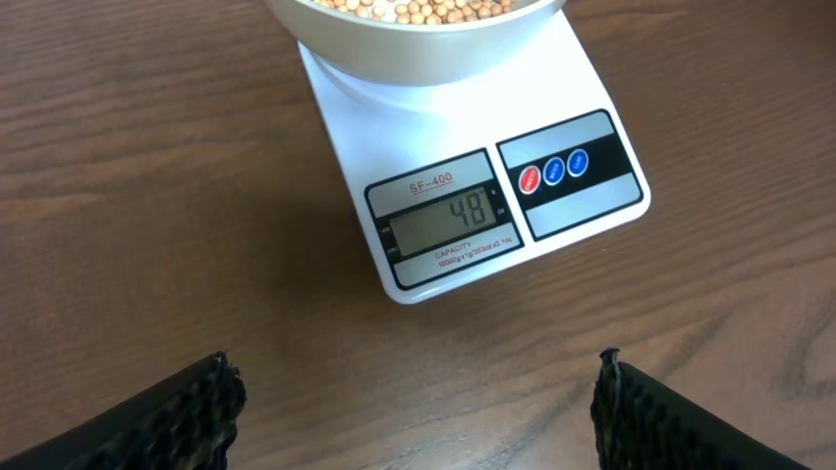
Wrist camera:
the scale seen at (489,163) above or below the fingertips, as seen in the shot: above
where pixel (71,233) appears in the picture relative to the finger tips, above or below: above
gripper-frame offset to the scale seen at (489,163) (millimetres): right 36, then up 8, then forward 145
